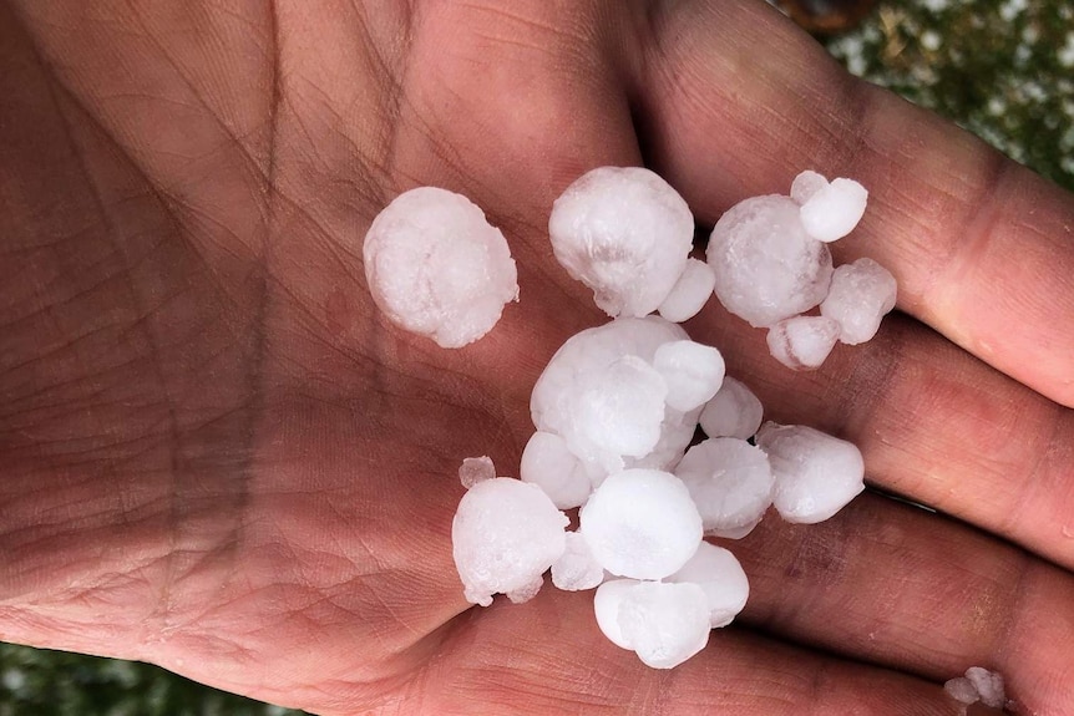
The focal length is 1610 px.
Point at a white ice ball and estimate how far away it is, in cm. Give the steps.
Location: (439, 267)
Endpoints: (388, 206), (490, 329)
Size in pixels = √((490 - 388)² + (329 - 206)²) = 160 px
Physical size ≈ 1.8 cm
Depth = focal length × physical size / size in pixels = 1610 × 1.8 / 160 = 18.1 cm
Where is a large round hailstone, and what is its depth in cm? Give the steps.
Location: (591, 374)
Endpoints: (571, 451), (647, 316)
Size in pixels = √((647 - 571)² + (451 - 316)²) = 155 px
Physical size ≈ 1.8 cm
Depth = focal length × physical size / size in pixels = 1610 × 1.8 / 155 = 18.7 cm
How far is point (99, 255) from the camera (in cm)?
17.6
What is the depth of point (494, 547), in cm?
18.1
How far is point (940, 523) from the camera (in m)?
0.208
